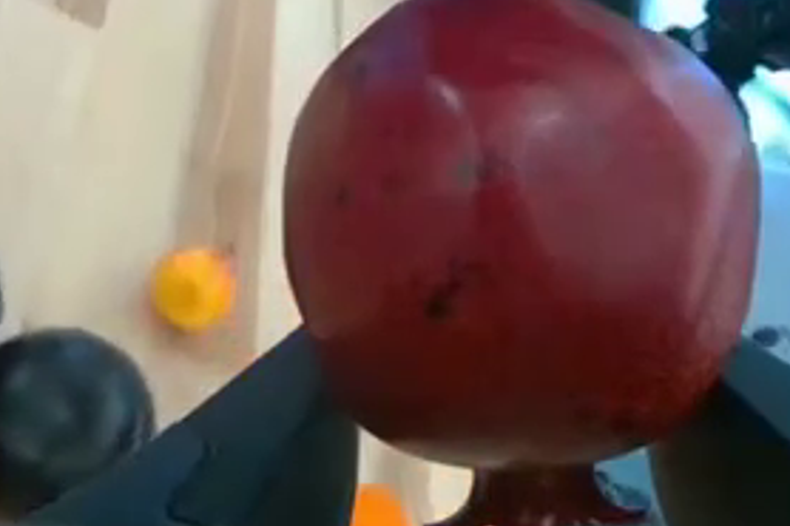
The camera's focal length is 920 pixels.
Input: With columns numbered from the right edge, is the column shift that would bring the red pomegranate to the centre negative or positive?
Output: Positive
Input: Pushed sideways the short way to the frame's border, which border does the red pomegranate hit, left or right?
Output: Right
